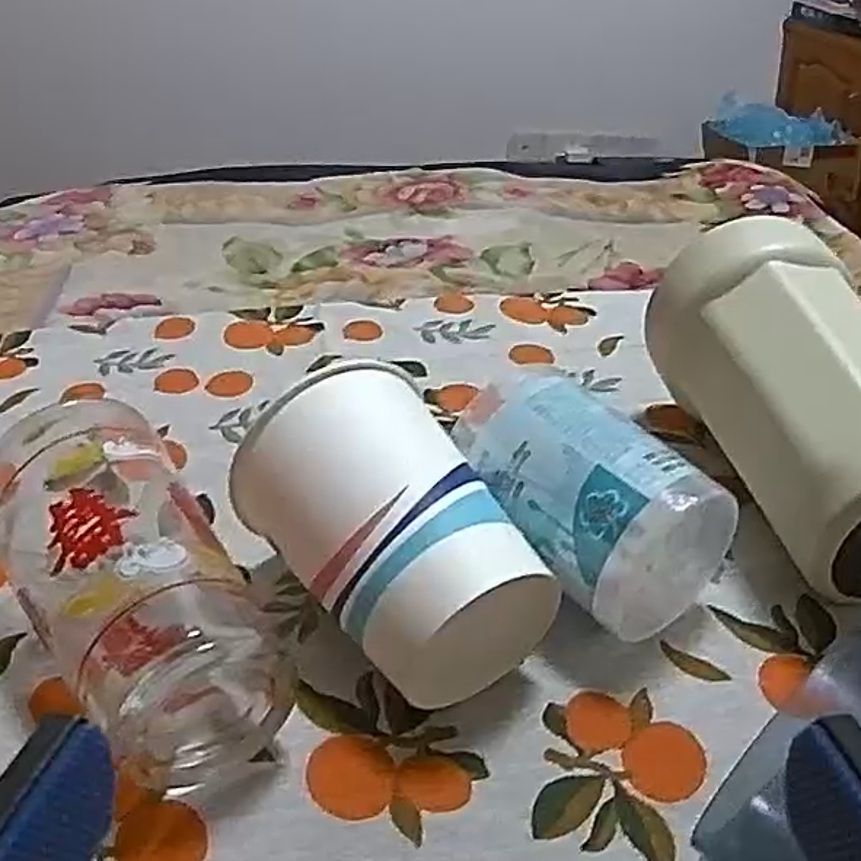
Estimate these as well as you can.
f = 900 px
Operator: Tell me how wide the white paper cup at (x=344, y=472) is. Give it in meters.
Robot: Approximately 0.055 meters.
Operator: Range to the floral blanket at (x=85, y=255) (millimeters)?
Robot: Approximately 1093 millimeters.
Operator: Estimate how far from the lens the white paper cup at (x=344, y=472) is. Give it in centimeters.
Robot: Approximately 24.1 centimeters.
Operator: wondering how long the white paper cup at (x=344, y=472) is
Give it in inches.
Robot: Approximately 4.0 inches.
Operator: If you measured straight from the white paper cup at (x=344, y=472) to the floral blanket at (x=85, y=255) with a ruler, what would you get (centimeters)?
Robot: Approximately 101.3 centimeters.
